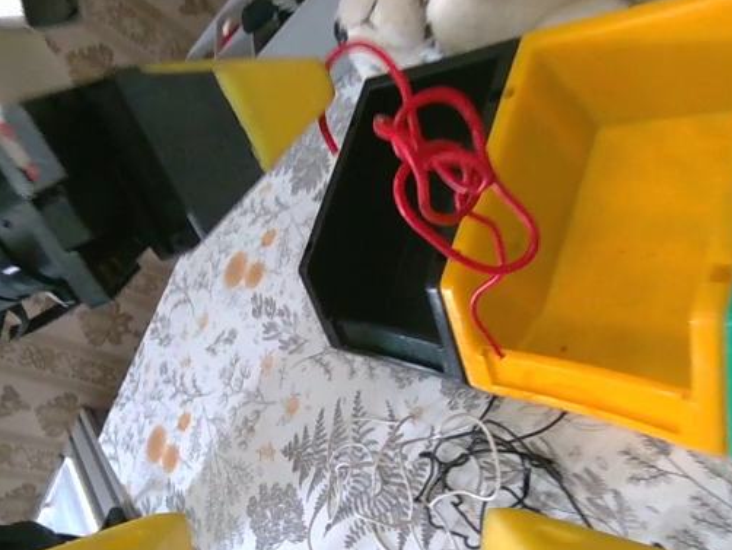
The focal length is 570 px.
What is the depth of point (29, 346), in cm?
72.1
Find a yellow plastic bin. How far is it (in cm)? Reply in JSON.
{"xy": [632, 137], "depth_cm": 31.1}
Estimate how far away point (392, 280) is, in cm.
40.8
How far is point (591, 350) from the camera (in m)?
0.291
